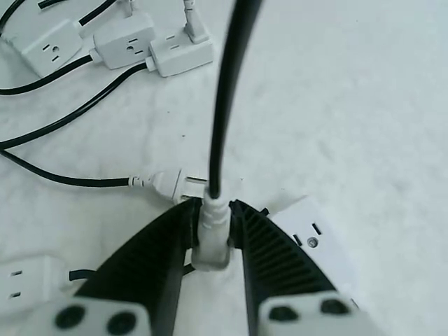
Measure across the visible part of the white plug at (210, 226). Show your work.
True size ~ 1.3 cm
Edges: (198, 225), (229, 229)
Size in pixels = sqrt((229 - 198)**2 + (229 - 225)**2) = 31 px
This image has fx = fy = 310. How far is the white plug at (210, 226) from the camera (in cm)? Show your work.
Distance = focal length * true size / size in pixels = 310 * 1.3 / 31 = 13.0 cm
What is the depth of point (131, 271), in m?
0.091
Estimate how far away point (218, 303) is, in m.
0.175
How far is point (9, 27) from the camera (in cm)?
31.2
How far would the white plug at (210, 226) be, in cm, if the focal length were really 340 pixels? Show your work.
Distance = focal length * true size / size in pixels = 340 * 1.3 / 31 = 14.3 cm
